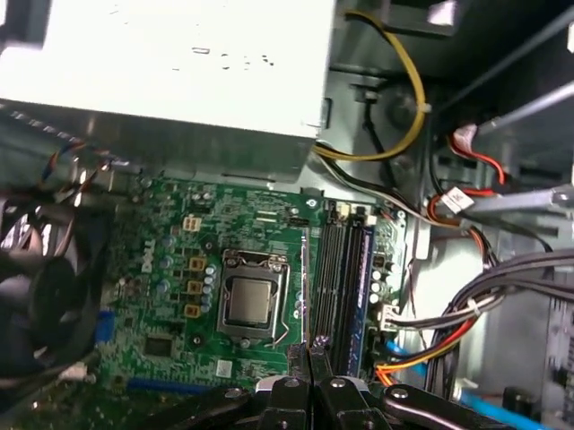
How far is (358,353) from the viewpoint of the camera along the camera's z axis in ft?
0.851

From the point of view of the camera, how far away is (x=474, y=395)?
11.87 inches

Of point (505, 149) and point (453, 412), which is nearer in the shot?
point (453, 412)

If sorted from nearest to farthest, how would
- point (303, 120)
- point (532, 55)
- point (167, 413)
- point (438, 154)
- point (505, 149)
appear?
point (167, 413) → point (303, 120) → point (532, 55) → point (505, 149) → point (438, 154)

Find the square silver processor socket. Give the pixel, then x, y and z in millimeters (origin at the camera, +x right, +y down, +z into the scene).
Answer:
(250, 300), at (-27, 62, 275)

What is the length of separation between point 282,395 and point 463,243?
0.258 metres

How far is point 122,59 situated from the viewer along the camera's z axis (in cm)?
14.1

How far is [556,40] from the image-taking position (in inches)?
6.70

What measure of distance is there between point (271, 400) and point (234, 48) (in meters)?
0.128

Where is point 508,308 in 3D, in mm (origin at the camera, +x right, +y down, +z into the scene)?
(193, 77, 306)

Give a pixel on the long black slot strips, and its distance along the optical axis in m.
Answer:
(335, 277), 0.278 m

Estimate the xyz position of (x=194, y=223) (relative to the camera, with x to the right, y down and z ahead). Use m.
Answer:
(-0.071, 0.003, 0.277)

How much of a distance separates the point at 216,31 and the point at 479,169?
9.64 inches

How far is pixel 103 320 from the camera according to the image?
273 millimetres

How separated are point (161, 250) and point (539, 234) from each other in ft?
0.909

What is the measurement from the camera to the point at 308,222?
280mm

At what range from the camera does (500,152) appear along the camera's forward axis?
26.2 cm

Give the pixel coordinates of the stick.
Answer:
[306,270]

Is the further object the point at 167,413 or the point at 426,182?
the point at 426,182

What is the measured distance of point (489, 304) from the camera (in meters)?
0.230

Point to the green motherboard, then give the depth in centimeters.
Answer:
[171,224], 28.0 centimeters
